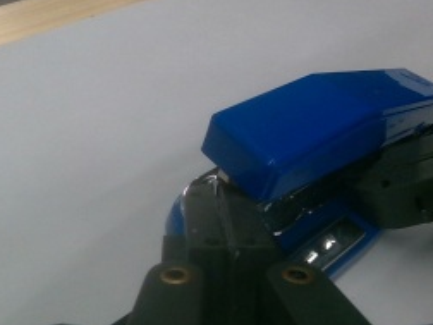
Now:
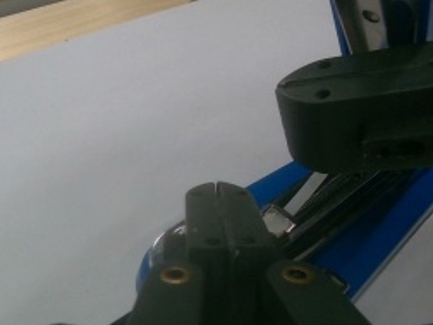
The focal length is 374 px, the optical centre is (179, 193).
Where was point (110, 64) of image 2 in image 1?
[122, 41]
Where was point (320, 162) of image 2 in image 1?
moved
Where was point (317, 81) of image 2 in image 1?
moved
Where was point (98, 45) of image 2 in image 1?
[111, 24]
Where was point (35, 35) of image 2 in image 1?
[51, 17]
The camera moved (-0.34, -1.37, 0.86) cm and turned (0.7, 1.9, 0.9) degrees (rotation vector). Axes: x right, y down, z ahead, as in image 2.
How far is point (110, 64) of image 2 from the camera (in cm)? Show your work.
Same point in image 1: (122, 41)
Lens distortion: small
Without the rotation = (122, 41) rotated by (-0.7, -1.9, -0.9) degrees = (107, 46)
Parallax in y = 46 - 64 = -18 px
Pixels from centre = 46 - 193 = -147 px
Depth = (focal length · move down - pixels from centre · move ahead) / parallax = (374 · (-1.37) - (-147) · 0.86) / (-18) = (-512.38 - (-126.42)) / (-18) = -385.96 / (-18) = 21.4 cm
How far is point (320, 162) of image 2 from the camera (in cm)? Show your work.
Same point in image 1: it moved, so can't triangulate
Depth by eye ≈ 9.1 cm
